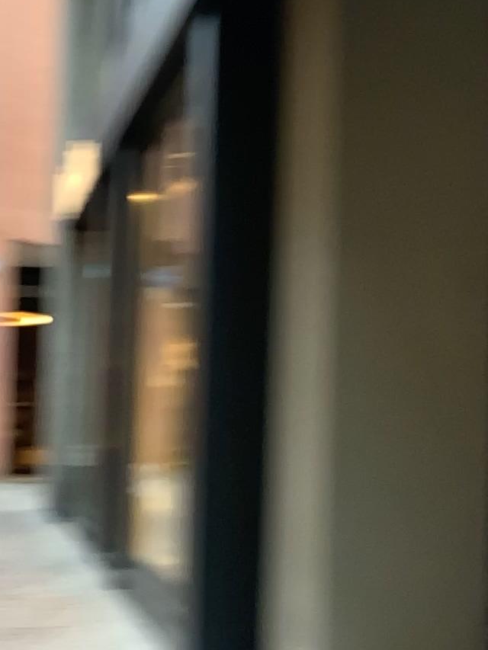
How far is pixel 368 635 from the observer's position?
13.7ft

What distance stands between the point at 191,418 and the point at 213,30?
1475 mm

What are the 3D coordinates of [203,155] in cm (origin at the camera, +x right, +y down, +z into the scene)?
(-16, -65, 475)

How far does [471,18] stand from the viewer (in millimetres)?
4482

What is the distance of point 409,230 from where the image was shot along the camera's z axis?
4339 millimetres

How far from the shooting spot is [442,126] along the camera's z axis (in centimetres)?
441

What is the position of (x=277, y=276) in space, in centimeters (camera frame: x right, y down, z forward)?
(13, -19, 469)

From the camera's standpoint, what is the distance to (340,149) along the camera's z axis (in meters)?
4.29

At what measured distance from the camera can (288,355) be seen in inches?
169

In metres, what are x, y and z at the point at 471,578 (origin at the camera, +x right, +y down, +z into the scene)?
(0.80, 0.89, 4.27)

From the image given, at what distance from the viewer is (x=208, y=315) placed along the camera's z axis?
4.69 metres

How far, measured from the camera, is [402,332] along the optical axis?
4295 millimetres

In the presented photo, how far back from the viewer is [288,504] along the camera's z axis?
421 cm
